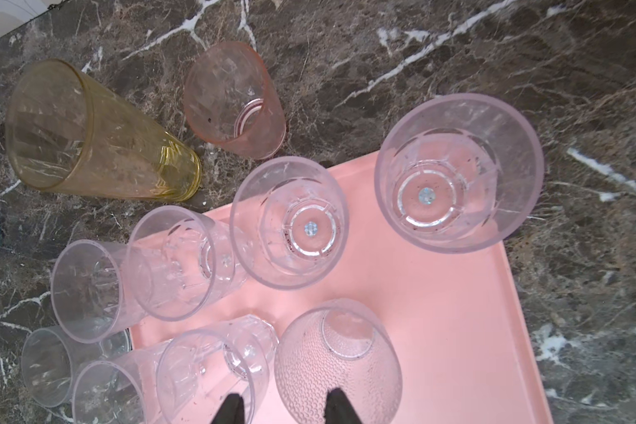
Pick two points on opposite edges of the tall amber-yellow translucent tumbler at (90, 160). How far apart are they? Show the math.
Real size: about 7.6 cm
Opposite edges: (69, 193), (128, 103)
Size in pixels = sqrt((128 - 69)^2 + (193 - 103)^2) = 108 px
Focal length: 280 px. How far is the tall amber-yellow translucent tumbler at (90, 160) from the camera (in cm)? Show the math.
Distance from the camera = focal length * real size / size in pixels = 280 * 7.6 / 108 = 19.7 cm
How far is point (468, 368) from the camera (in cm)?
23.4
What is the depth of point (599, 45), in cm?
21.0
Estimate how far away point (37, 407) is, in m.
0.399
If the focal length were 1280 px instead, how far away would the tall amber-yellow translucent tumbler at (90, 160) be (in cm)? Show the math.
Distance from the camera = focal length * real size / size in pixels = 1280 * 7.6 / 108 = 90.1 cm
